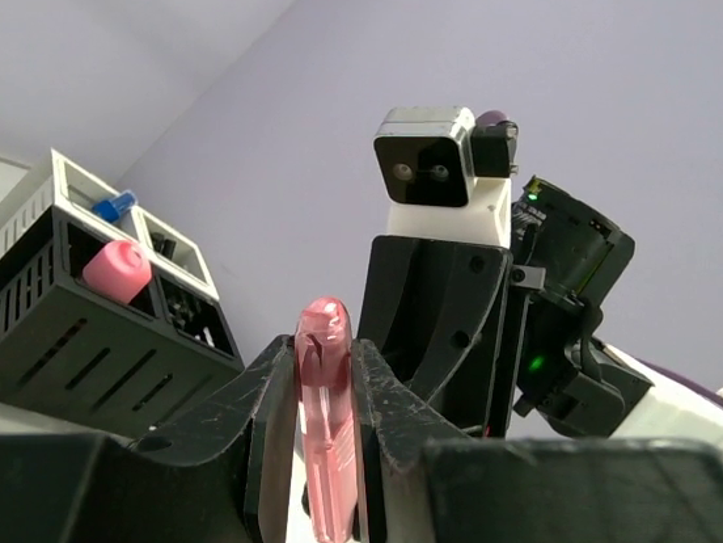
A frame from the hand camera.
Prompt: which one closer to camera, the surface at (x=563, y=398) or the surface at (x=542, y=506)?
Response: surface at (x=542, y=506)

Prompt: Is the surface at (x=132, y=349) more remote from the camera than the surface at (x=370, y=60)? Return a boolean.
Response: False

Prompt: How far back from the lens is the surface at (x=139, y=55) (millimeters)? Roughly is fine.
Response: 732

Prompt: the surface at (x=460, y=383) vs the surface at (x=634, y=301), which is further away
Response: surface at (x=634, y=301)

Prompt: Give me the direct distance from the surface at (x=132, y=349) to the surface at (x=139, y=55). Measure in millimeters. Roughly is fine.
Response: 526

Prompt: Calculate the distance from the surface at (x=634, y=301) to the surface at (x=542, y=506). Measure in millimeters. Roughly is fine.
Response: 768

